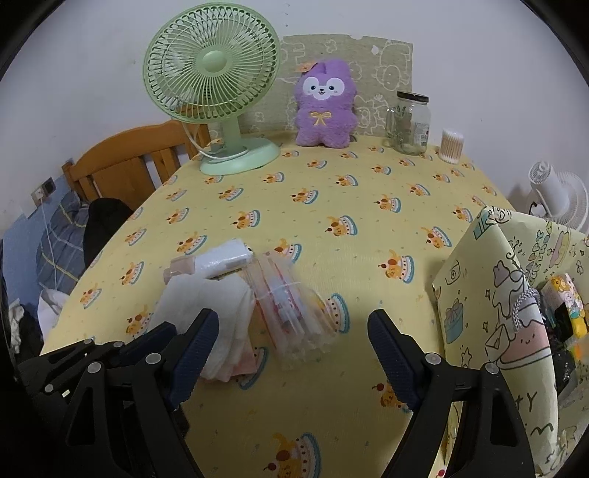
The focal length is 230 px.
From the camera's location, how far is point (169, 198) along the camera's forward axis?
353 millimetres

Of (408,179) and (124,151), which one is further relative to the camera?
(124,151)

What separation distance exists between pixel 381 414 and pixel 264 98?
645mm

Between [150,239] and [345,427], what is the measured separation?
1.027ft

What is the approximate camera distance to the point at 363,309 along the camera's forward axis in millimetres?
178

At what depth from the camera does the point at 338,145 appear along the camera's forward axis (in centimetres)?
44.2

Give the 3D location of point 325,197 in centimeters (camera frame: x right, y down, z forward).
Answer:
(4.5, -7.5, 30.3)

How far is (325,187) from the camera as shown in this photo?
32.2cm

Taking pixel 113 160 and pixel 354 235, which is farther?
pixel 113 160

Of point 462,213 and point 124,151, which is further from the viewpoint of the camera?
point 124,151

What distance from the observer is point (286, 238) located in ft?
0.815

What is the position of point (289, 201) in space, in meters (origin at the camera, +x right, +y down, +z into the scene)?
(-0.004, -0.068, 0.302)

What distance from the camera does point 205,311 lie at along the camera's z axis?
0.351ft

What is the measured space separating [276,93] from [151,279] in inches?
20.39

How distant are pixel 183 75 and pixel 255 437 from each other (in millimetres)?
414

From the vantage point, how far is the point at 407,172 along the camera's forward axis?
353mm

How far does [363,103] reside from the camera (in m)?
0.457

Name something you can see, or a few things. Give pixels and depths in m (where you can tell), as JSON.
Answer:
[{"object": "patterned yellow bag", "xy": [516, 294]}, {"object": "clear plastic packet", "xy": [291, 301]}, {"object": "pink cloth", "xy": [243, 364], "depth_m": 0.144}]
